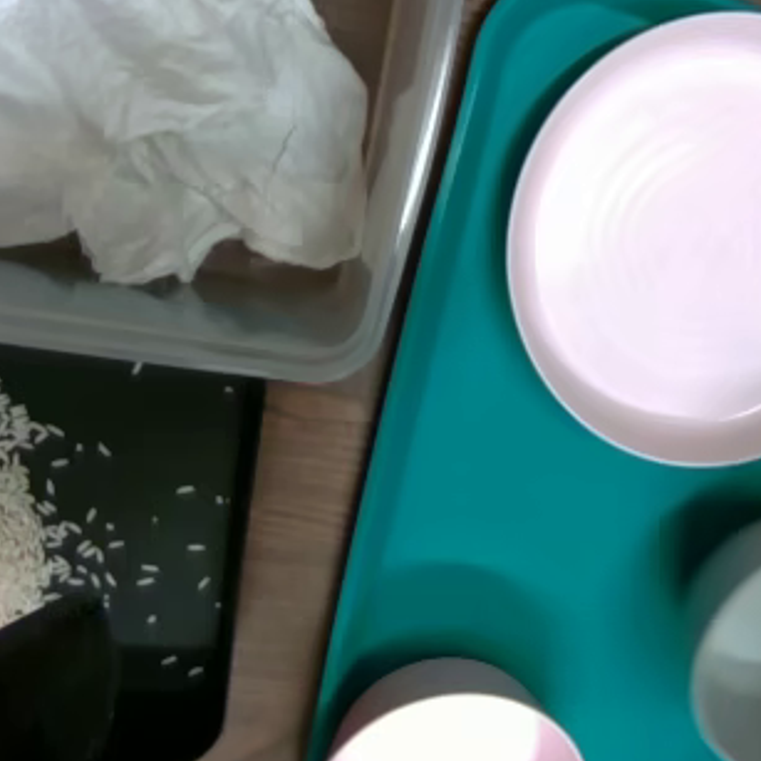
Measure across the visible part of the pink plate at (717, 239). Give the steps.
Real size ~ 18.6 cm
Opposite edges: (717, 16), (717, 464)
Size in pixels = 464 - 16 = 448 px
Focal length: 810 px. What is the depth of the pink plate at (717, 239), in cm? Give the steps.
Depth = focal length * real size / size in pixels = 810 * 18.6 / 448 = 33.6 cm
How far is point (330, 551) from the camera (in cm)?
35.2
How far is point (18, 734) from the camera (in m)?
0.077
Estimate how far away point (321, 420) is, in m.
0.339
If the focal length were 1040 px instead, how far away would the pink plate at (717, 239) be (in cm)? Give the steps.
Depth = focal length * real size / size in pixels = 1040 * 18.6 / 448 = 43.2 cm
